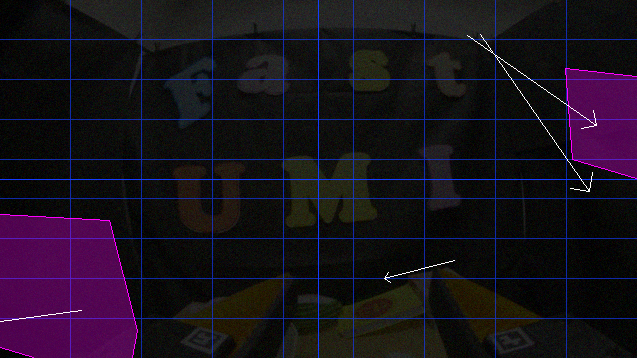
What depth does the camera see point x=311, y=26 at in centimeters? 115.4 centimetres
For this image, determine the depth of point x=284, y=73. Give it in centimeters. 110.5 centimetres
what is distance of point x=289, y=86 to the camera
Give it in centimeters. 109.5 centimetres
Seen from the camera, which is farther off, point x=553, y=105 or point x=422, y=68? point x=422, y=68
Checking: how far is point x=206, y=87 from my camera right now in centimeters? 112.0 centimetres
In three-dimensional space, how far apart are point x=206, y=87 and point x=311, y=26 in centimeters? 65.4 centimetres
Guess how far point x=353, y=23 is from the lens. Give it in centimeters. 113.5 centimetres
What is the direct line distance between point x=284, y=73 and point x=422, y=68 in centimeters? 66.4 centimetres
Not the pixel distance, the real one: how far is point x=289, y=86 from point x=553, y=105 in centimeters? 115.6 centimetres
